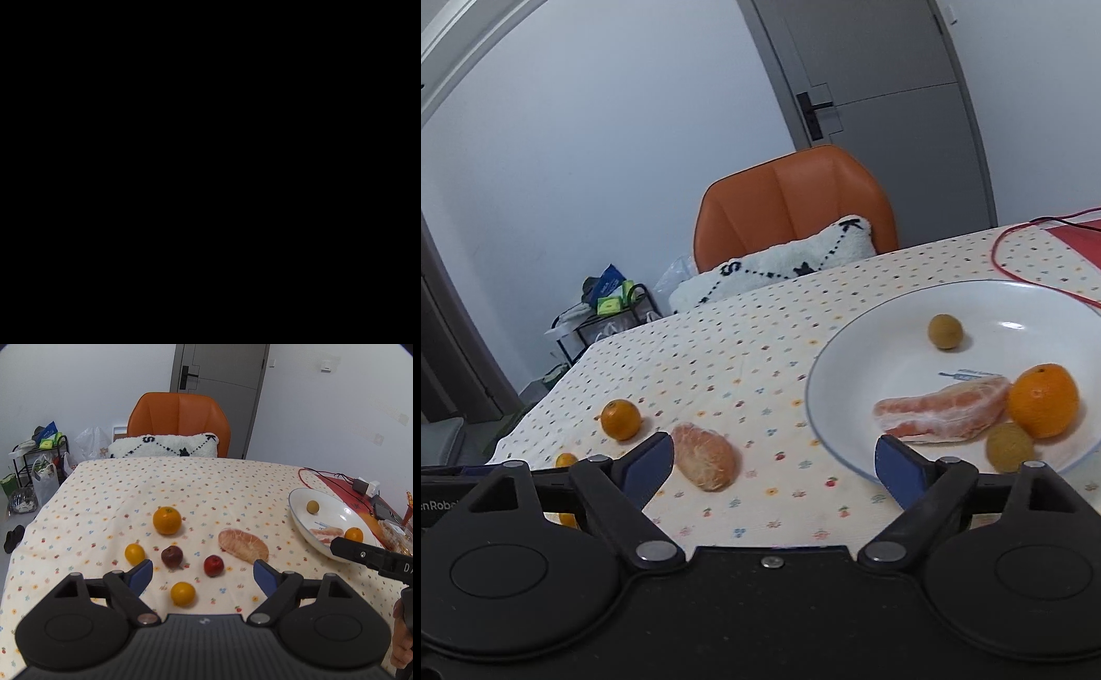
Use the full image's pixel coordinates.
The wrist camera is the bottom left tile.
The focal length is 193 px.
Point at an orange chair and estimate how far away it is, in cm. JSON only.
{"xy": [179, 419], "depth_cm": 83.2}
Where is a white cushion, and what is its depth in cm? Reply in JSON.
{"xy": [165, 446], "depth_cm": 73.2}
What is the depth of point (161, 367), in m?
1.281
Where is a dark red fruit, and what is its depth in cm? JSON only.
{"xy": [172, 556], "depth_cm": 21.1}
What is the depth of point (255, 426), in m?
1.789
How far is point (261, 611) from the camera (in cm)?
6.4
